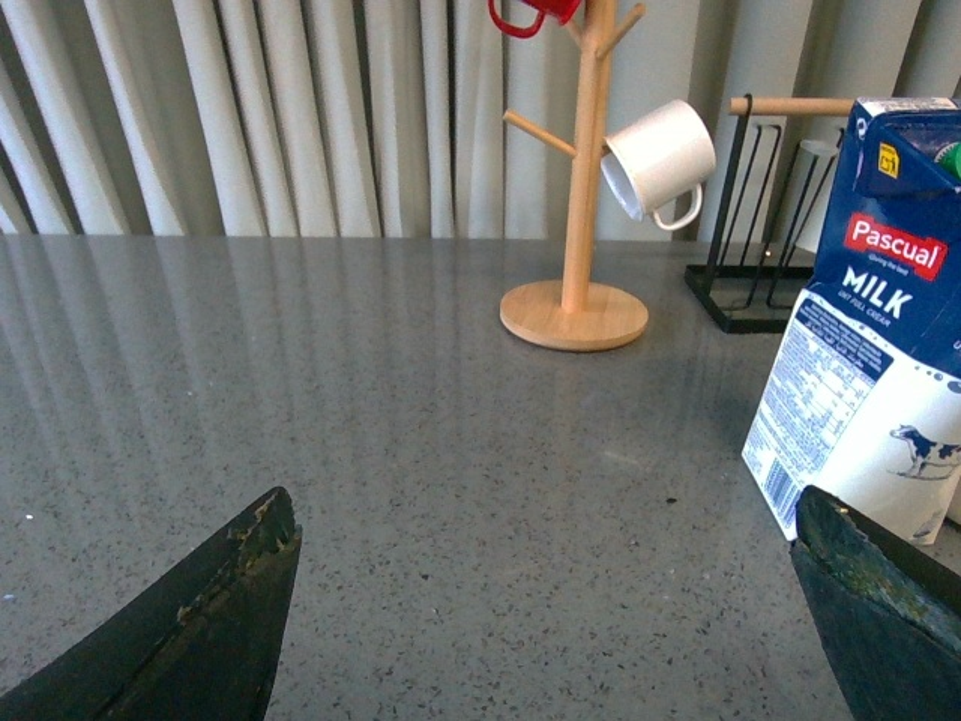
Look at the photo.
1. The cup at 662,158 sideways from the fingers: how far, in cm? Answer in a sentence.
The side offset from the fingertips to the cup at 662,158 works out to 12.6 centimetres right.
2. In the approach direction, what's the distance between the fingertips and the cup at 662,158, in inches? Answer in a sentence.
To be level with the cup at 662,158, the gripper must still advance 15.1 inches.
